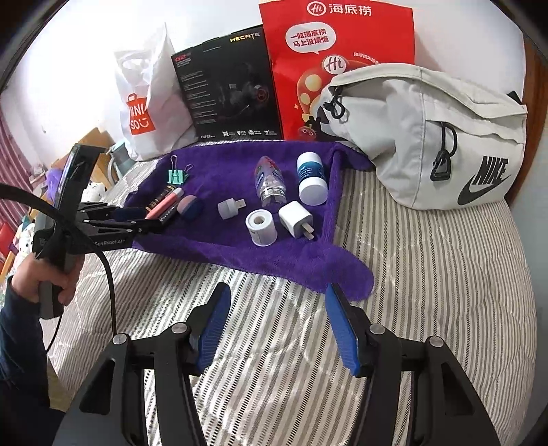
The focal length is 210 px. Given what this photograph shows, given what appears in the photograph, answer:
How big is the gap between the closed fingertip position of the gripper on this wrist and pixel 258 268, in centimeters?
8.2

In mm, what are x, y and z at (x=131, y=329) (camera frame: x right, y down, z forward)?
(-183, 120, 196)

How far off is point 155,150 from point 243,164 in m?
0.269

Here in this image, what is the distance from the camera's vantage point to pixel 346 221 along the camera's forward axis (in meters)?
0.247

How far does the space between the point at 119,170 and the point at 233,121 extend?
0.435m

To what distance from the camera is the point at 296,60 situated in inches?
9.50

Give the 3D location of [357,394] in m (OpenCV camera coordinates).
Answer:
(0.068, 0.138, 0.131)

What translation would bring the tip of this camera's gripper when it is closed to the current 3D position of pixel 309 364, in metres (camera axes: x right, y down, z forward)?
(0.027, 0.078, 0.028)

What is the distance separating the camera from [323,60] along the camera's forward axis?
0.228m

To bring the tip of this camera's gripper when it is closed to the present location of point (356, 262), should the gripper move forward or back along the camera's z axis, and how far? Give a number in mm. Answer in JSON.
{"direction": "forward", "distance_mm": 52}

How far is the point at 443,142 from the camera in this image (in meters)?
0.156

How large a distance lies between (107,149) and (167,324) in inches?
36.78

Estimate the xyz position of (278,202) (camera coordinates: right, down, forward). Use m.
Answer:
(0.001, -0.037, 0.254)

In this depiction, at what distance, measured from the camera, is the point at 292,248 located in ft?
0.749

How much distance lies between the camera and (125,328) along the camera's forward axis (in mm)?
196

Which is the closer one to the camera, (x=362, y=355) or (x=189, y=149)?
(x=362, y=355)

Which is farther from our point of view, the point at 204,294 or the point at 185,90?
the point at 185,90

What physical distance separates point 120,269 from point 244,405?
26.5 centimetres

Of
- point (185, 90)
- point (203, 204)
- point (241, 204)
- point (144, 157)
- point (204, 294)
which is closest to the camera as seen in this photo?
point (204, 294)

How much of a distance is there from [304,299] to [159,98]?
460 mm

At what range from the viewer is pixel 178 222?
0.286 metres

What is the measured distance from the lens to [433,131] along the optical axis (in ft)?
0.509

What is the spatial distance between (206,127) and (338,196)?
35.3 cm

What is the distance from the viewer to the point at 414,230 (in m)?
0.221

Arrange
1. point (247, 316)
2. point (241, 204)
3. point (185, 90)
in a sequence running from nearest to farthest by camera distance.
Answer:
1. point (247, 316)
2. point (241, 204)
3. point (185, 90)

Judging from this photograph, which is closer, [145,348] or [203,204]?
[145,348]

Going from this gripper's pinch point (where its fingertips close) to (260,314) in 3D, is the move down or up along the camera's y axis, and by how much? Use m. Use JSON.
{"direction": "down", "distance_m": 0.042}
